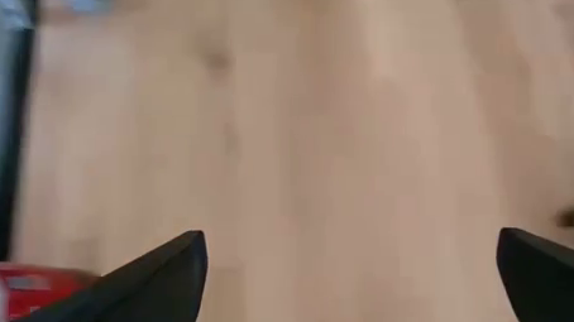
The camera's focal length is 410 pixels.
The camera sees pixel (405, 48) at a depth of 41.5 centimeters.
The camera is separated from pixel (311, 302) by 34.6 centimeters.
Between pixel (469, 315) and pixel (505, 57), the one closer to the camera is pixel (469, 315).
